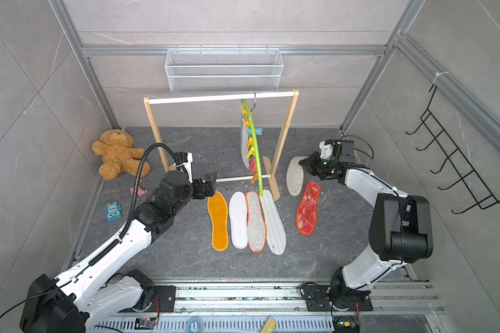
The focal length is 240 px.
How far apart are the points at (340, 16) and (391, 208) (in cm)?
70.5
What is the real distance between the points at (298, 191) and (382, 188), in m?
0.37
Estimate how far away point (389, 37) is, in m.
0.91
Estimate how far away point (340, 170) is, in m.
0.71
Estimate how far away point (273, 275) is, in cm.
79.7
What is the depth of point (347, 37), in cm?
92.0
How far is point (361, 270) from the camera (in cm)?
58.6
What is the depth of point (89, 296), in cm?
42.9
